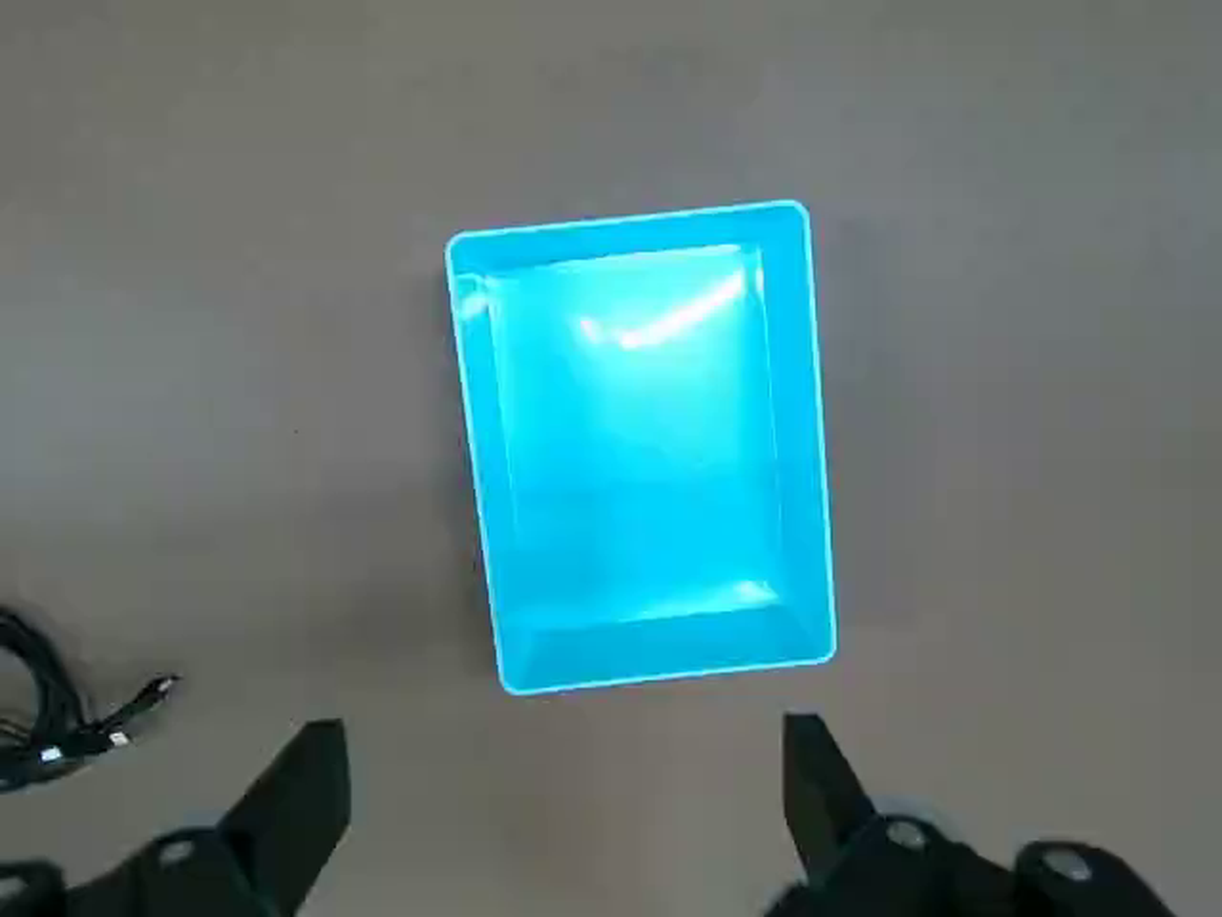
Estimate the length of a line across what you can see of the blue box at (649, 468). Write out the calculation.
Physical size ≈ 32.2 cm
Edges: (625, 218), (670, 678)
Apparent size = √((670 - 625)² + (678 - 218)²) = 462 px
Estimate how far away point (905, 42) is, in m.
0.567
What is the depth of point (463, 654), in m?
0.624
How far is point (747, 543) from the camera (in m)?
0.614
